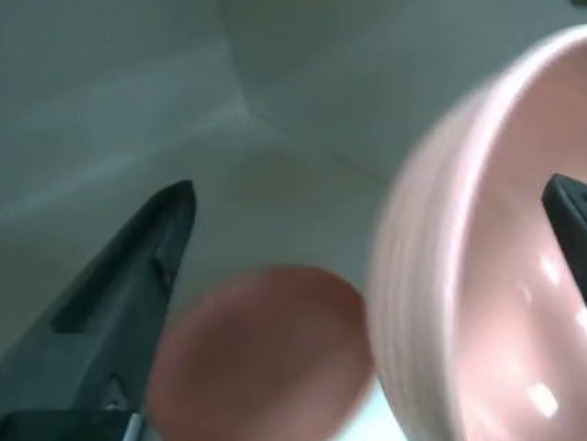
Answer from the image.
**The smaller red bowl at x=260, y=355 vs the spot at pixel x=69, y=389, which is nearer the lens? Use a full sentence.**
Between the smaller red bowl at x=260, y=355 and the spot at pixel x=69, y=389, the one more in the foreground is the spot at pixel x=69, y=389.

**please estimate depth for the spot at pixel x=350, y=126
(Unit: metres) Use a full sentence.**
Seen from the camera, the spot at pixel x=350, y=126 lies at a depth of 0.502 m.

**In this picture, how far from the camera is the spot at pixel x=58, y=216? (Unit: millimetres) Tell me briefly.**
The spot at pixel x=58, y=216 sits 576 mm from the camera.

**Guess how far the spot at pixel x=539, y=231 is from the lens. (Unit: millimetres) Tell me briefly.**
The depth of the spot at pixel x=539, y=231 is 174 mm.

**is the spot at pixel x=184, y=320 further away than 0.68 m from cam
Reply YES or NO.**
NO

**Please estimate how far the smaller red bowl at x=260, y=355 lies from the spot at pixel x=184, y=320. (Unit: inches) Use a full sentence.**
The distance of the smaller red bowl at x=260, y=355 from the spot at pixel x=184, y=320 is about 2.8 in.

